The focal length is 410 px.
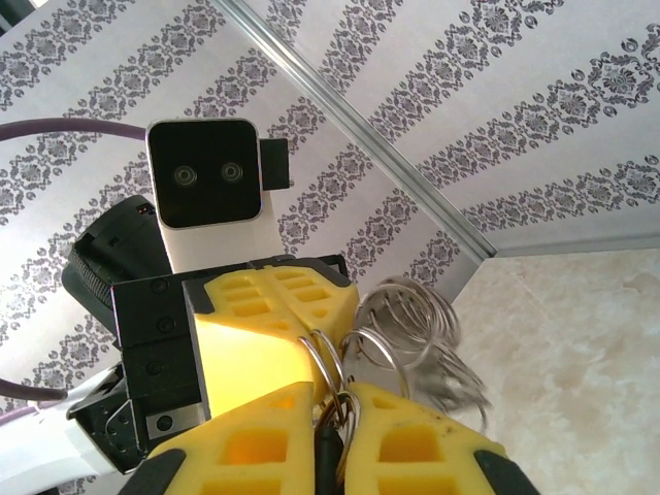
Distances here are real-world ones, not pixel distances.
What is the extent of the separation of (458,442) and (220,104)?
32.25 inches

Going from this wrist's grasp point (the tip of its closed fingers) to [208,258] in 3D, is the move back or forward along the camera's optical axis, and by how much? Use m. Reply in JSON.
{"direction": "forward", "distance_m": 0.081}

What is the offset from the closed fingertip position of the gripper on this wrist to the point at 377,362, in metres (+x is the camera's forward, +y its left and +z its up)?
(0.029, -0.014, 0.002)

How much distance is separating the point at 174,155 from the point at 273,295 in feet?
0.24

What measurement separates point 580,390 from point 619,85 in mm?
330

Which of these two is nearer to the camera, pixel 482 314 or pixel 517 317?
pixel 517 317

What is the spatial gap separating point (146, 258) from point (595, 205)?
0.60m

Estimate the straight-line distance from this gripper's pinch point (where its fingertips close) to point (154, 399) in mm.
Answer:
101

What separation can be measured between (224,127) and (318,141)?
27.03 inches

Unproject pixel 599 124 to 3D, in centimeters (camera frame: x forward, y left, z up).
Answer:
(47.3, -31.8, 15.0)

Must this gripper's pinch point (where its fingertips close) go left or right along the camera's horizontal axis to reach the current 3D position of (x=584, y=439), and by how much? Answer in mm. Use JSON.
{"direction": "right", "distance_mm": 251}

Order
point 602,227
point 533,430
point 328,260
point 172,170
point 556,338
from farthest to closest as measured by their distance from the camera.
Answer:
point 602,227, point 556,338, point 533,430, point 328,260, point 172,170

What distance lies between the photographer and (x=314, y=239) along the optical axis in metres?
0.82

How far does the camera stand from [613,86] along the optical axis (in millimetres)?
428

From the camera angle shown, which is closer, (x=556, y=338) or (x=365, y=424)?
(x=365, y=424)

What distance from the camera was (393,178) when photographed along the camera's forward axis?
0.86 meters

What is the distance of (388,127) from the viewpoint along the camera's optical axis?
78.8cm

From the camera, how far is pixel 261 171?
174 millimetres

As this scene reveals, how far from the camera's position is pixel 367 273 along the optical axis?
838mm

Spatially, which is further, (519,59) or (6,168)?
(6,168)

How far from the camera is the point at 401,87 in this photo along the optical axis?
26.25 inches

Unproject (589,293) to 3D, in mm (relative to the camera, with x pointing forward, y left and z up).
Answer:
(534, -344, -55)

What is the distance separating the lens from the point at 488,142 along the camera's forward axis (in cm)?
63.1

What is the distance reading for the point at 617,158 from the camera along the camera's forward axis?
49.2 cm

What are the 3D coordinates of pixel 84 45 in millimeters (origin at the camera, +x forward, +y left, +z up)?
(726, 446, 373)

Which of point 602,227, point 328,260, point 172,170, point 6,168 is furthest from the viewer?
point 6,168

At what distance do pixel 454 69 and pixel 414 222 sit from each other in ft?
1.18
